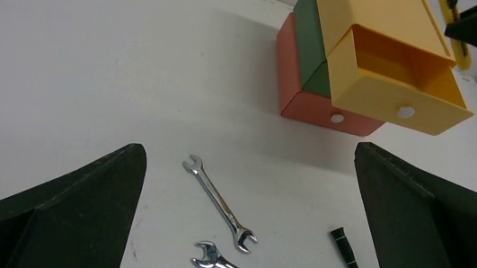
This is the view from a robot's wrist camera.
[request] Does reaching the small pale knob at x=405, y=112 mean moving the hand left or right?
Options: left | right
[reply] right
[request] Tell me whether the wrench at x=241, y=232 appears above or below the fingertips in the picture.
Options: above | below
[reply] below
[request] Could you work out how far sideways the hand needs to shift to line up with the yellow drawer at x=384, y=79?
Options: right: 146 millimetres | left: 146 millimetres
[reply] right: 146 millimetres
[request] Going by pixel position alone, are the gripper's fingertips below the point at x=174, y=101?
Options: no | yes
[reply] yes
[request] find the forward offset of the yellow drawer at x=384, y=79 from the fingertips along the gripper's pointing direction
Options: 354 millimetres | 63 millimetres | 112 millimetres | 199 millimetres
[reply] 199 millimetres
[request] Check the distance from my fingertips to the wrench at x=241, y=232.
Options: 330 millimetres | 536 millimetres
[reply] 330 millimetres
